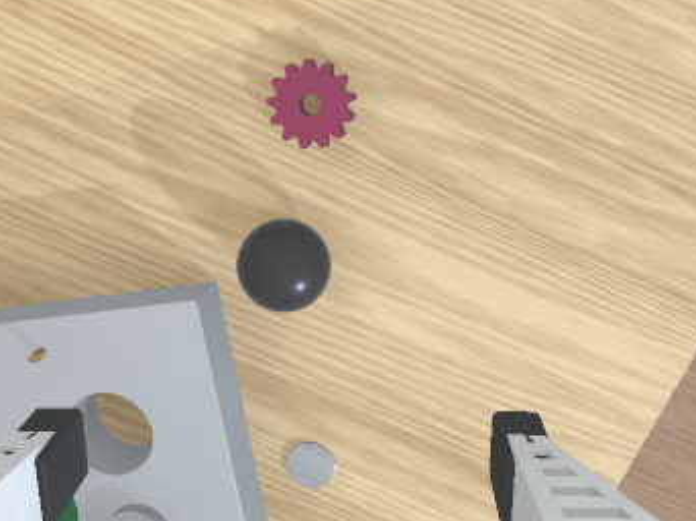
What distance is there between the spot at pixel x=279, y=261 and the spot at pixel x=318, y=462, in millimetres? 114
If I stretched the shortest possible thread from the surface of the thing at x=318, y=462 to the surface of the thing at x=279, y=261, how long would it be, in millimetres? 73
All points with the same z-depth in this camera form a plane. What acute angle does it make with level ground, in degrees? 17
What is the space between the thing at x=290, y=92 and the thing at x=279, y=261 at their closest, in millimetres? 30
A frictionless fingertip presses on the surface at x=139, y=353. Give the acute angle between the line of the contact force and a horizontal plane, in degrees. 90
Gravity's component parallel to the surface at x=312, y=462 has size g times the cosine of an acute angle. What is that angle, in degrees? 90
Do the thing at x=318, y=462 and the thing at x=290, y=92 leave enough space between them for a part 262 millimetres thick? No
